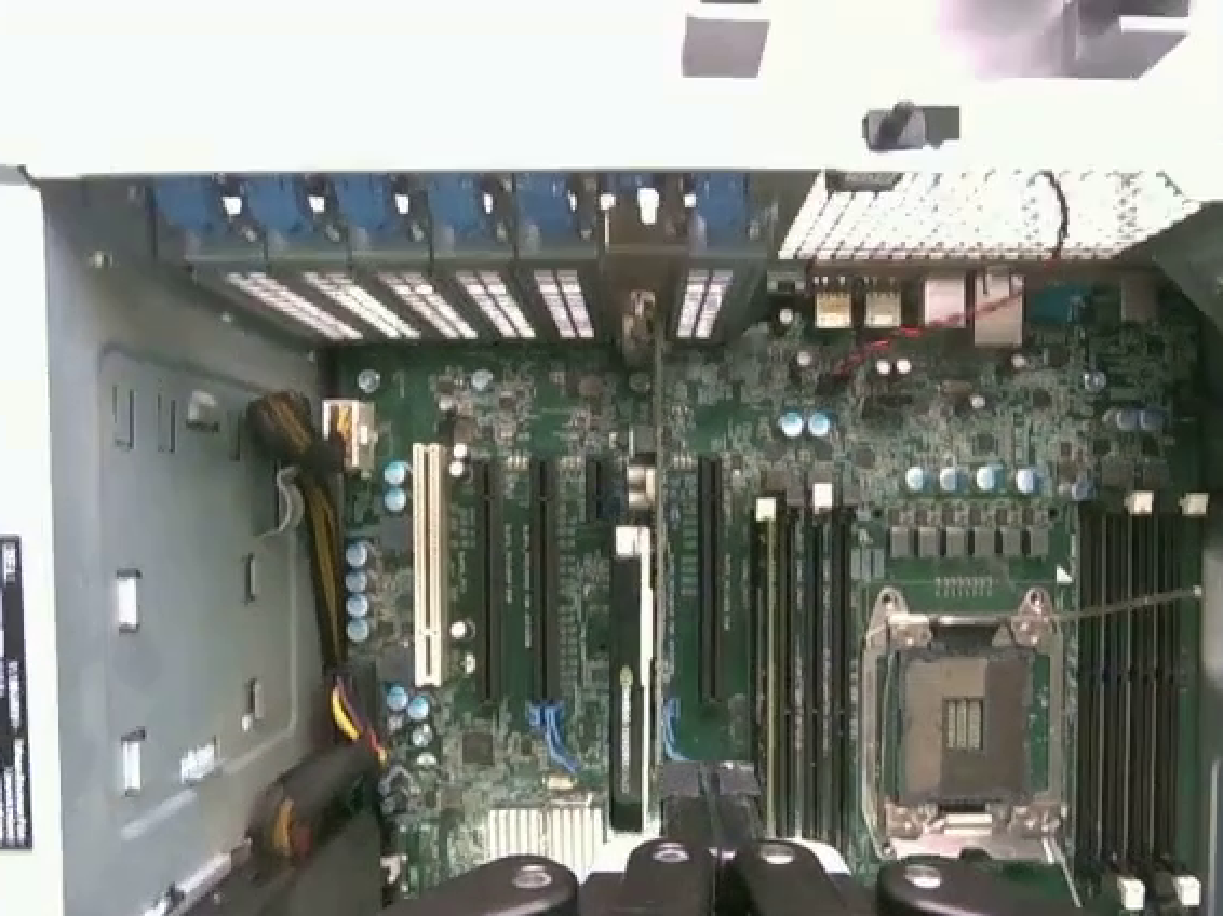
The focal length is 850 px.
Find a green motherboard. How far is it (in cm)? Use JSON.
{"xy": [761, 549], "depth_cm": 30.4}
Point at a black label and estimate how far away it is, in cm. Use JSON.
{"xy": [11, 826], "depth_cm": 17.1}
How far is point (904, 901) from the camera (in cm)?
9.8
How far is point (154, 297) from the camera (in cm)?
20.5
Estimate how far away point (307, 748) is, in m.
0.29
